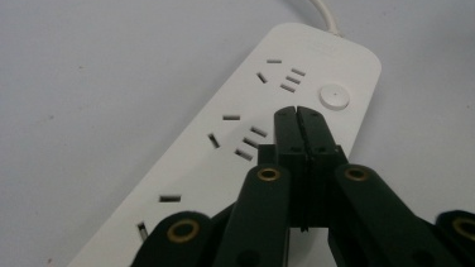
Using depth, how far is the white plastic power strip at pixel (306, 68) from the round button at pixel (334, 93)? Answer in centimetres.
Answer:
2.1 cm
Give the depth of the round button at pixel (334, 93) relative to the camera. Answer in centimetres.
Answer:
13.2 cm
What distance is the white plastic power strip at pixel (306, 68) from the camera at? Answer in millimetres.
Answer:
142 mm
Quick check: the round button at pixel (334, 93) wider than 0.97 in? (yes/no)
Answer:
no
